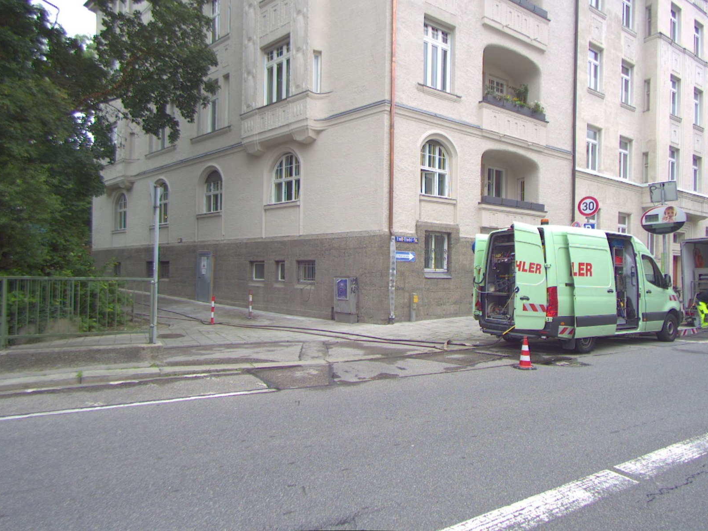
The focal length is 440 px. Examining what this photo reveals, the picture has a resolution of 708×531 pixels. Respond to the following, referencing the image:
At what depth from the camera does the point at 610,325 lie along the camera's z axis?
9.68 m

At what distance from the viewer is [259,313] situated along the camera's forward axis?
51.0ft

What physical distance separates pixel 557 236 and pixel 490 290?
1940 millimetres

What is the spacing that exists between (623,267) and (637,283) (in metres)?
0.47

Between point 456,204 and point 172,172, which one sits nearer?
point 456,204

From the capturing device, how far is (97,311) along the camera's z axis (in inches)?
514

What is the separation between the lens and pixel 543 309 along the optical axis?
8.68 m

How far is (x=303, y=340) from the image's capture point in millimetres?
10287

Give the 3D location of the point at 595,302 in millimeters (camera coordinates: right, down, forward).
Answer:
(5033, 730, 9149)

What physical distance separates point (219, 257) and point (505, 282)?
13.2 m

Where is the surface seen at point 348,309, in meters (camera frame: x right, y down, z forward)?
(-0.19, 1.33, 13.71)

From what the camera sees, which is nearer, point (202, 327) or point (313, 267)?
point (202, 327)

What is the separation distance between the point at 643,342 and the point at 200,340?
33.2 feet

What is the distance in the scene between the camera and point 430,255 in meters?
14.9

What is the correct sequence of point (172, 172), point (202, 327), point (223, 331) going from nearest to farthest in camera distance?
point (223, 331), point (202, 327), point (172, 172)

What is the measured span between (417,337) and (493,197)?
26.1ft

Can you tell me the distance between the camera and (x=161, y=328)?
1262 centimetres

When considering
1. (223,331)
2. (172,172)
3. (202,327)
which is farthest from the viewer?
(172,172)

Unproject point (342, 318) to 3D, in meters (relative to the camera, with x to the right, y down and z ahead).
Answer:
(-0.38, 1.65, 13.97)

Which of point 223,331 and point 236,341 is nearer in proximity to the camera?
point 236,341

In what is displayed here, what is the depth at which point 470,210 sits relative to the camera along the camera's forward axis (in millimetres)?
15766

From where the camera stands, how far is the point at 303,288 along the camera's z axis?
51.1 ft

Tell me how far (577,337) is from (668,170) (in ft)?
65.7
